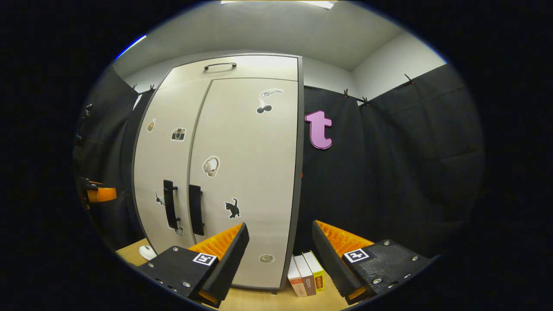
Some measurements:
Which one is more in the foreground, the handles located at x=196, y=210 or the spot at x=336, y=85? The handles located at x=196, y=210.
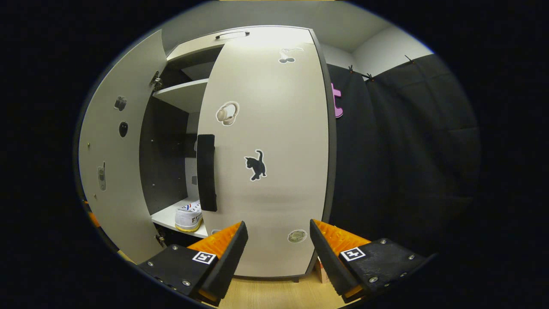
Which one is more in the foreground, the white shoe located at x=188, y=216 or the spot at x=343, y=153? The white shoe located at x=188, y=216.
